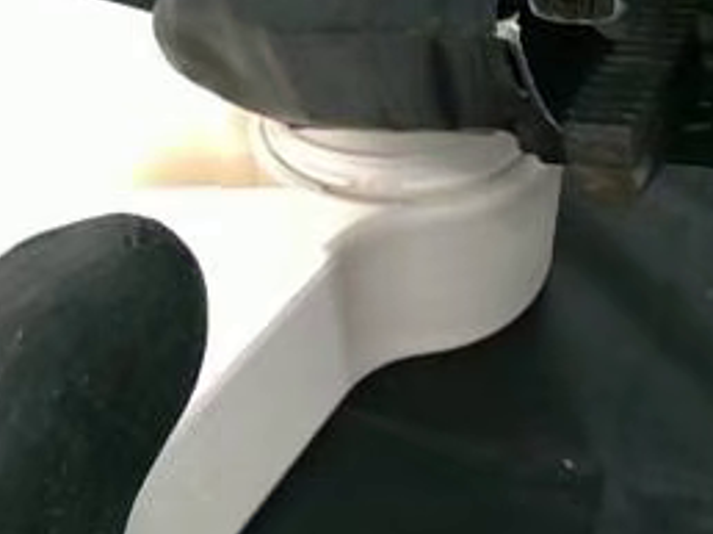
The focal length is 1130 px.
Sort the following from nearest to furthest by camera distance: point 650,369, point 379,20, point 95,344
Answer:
1. point 95,344
2. point 379,20
3. point 650,369

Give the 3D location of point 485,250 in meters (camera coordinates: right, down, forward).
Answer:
(0.023, -0.003, 0.196)

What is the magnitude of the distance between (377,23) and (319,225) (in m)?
0.059

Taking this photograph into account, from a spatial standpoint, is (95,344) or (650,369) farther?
(650,369)

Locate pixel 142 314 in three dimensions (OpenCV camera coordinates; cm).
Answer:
(-1.6, 0.3, 8.6)

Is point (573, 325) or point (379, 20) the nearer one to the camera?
point (379, 20)

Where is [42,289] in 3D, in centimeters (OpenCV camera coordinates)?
(-2.2, 0.1, 8.1)

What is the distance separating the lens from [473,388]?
0.215 metres

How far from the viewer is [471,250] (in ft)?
0.637

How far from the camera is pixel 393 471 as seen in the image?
20.2 centimetres

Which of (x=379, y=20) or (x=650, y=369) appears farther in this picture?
(x=650, y=369)

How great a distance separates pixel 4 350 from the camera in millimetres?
74

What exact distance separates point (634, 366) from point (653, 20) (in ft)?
0.343

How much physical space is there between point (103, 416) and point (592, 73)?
7.1cm

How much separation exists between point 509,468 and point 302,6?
9.8 cm

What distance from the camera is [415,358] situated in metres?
0.222

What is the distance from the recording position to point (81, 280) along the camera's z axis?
8.4 centimetres

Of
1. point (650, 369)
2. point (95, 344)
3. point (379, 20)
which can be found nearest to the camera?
point (95, 344)

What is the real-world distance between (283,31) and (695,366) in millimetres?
114

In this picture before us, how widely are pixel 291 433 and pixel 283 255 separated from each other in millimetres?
32

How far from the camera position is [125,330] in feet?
0.272

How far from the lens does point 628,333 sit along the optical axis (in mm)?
220

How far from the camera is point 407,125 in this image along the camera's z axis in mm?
141
